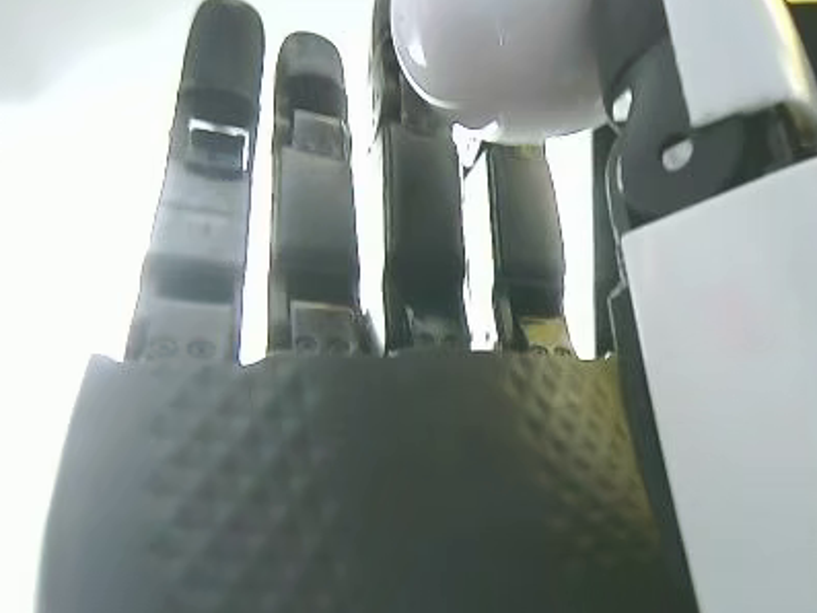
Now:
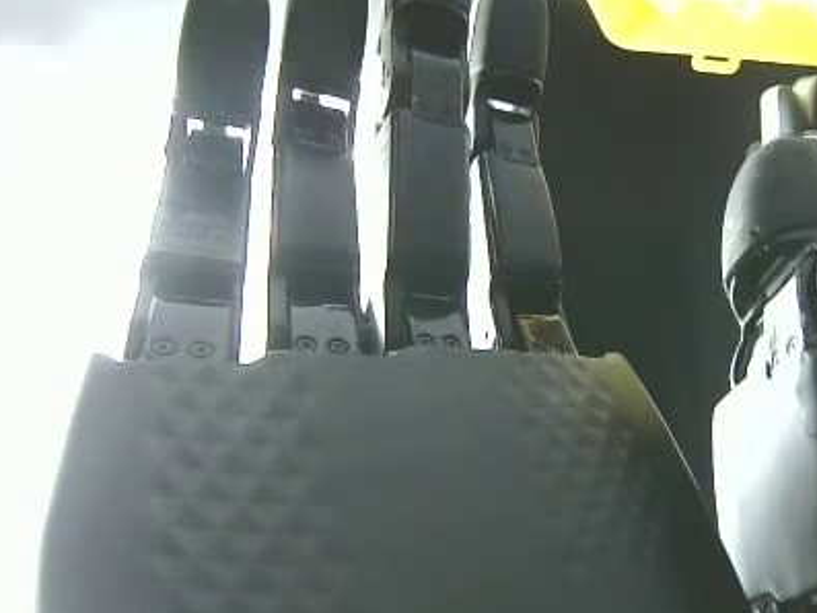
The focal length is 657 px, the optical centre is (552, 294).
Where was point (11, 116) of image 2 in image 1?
[19, 197]
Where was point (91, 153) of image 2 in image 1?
[109, 217]
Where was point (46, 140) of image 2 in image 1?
[60, 215]
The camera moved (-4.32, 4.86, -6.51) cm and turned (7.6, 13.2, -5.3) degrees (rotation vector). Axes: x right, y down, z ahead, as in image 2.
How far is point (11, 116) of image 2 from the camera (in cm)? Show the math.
Match in image 1: (19, 197)
Lens distortion: too large to triangulate
Depth ≈ 29.2 cm
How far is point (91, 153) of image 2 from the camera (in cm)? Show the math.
Match in image 1: (109, 217)
Lens distortion: too large to triangulate
Depth ≈ 31.9 cm
